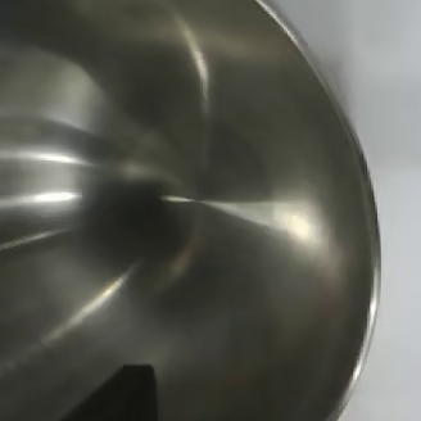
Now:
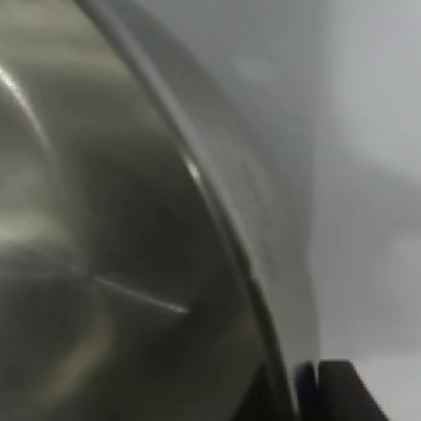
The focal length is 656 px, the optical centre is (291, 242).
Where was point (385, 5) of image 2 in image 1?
out of view
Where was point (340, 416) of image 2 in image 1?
on the gripper
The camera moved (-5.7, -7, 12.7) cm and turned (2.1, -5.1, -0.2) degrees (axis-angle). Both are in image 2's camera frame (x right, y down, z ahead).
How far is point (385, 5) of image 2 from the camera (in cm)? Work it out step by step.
Match in image 1: out of view, so can't triangulate
Estimated depth ~ 14.5 cm
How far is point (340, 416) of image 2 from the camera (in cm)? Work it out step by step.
Match in image 1: it moves with the camera, so can't triangulate
Estimated depth ~ 9.6 cm
